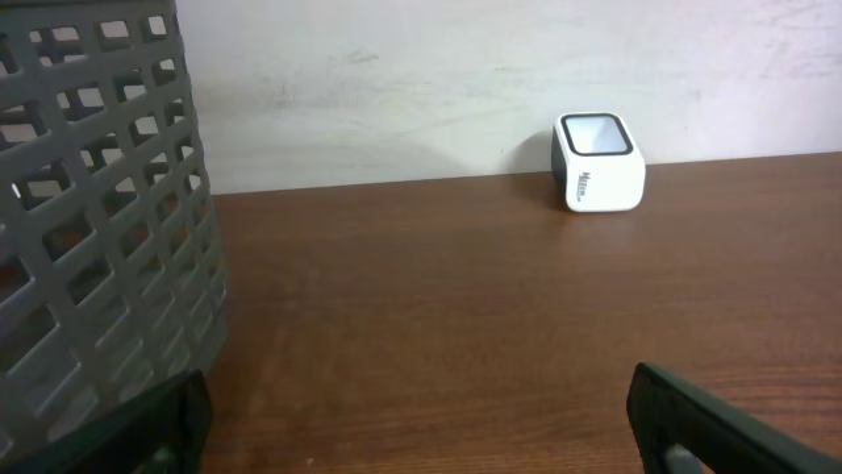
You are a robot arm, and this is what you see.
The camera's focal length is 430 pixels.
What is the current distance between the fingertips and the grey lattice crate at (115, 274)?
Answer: 20.1cm
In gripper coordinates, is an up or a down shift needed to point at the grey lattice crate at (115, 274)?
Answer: down
